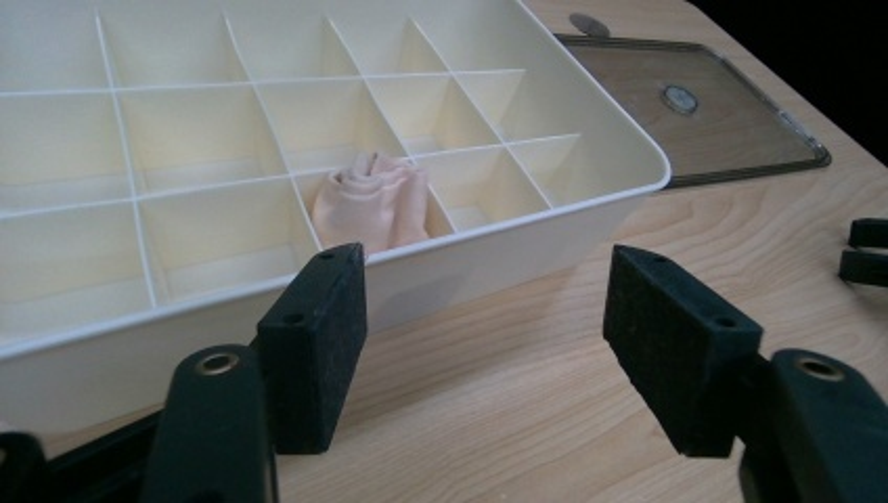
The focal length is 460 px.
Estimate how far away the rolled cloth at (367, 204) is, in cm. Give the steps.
Real size ≈ 4.9 cm
Opposite edges: (315, 204), (426, 204)
Size in the image = 426 − 315 = 111 px
Depth = focal length × real size / size in the image = 460 × 4.9 / 111 = 20.3 cm
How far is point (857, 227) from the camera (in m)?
0.365
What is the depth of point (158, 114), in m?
0.212
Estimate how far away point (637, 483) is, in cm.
20.9
